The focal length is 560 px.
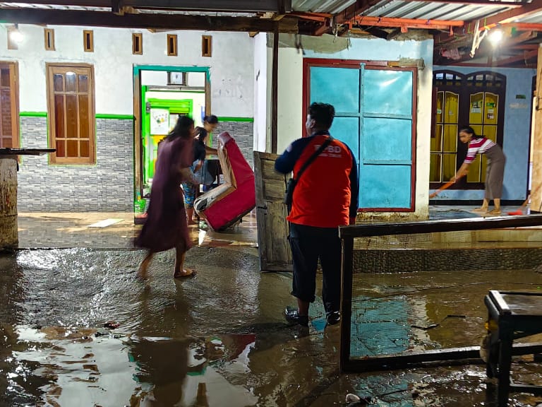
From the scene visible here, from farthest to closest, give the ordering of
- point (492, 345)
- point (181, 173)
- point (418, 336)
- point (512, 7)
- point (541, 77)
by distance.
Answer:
1. point (541, 77)
2. point (512, 7)
3. point (181, 173)
4. point (418, 336)
5. point (492, 345)

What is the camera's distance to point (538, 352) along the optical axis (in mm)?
3922

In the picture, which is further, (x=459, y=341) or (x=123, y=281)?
(x=123, y=281)

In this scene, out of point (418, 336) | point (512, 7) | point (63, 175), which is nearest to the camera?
point (418, 336)

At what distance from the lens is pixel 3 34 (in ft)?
37.3

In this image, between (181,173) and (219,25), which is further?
(219,25)

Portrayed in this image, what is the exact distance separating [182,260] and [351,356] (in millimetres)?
2701

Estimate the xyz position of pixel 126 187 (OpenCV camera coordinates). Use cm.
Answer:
(-304, -33, 1188)

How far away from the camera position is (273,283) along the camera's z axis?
6115 mm

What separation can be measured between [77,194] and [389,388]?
976cm

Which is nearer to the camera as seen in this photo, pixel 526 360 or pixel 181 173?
pixel 526 360

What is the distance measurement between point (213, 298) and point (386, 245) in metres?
2.72

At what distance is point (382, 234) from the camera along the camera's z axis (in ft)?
12.2

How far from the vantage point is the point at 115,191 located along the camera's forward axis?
1191 centimetres

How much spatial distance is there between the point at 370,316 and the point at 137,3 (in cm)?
440

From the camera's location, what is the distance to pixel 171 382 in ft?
11.6

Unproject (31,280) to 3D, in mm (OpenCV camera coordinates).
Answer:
(-2533, 818, 5994)

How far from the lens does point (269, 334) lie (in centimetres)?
448

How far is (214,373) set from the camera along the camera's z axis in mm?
3674

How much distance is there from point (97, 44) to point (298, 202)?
28.2ft

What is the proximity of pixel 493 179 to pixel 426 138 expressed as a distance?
1356 mm

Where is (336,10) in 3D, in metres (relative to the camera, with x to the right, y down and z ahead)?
(0.92, -2.68, 7.74)

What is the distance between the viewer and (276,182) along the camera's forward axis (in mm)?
6525
